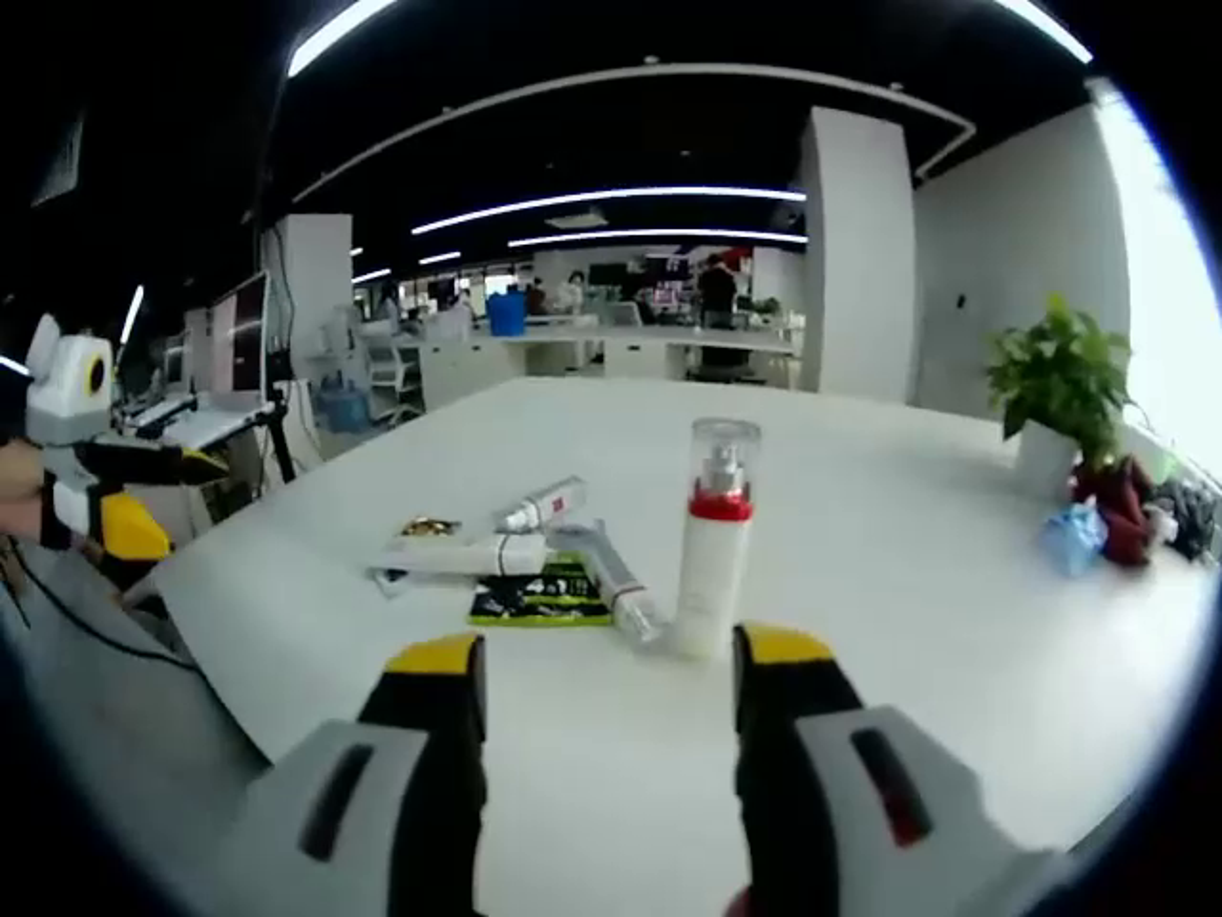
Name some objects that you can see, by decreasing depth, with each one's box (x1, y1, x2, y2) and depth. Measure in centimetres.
computer monitor: [607, 302, 643, 327], 364.0 cm
white office chair: [359, 321, 420, 426], 313.7 cm
blue bin: [315, 382, 372, 434], 307.5 cm
blue bin: [487, 292, 525, 336], 286.4 cm
black green packet: [468, 552, 613, 627], 32.4 cm
silver tube: [548, 520, 666, 648], 28.1 cm

